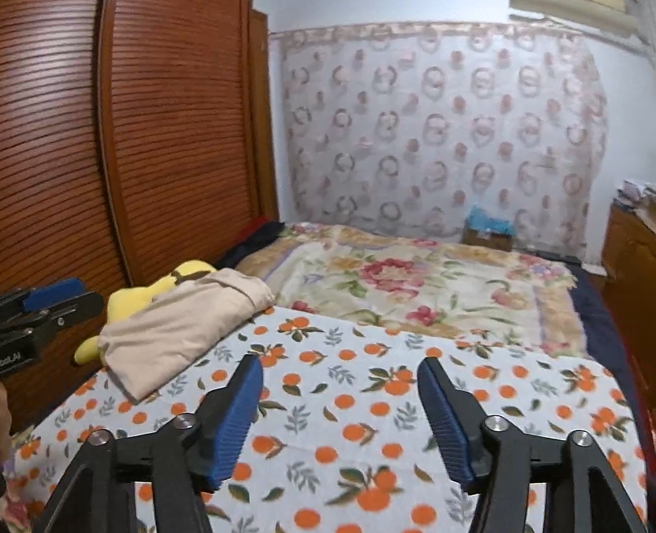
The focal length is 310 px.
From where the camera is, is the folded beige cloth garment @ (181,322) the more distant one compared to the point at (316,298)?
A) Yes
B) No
B
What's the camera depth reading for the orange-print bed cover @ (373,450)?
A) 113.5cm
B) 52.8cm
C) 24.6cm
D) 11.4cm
C
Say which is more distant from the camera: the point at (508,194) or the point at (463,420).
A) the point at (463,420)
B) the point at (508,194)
B
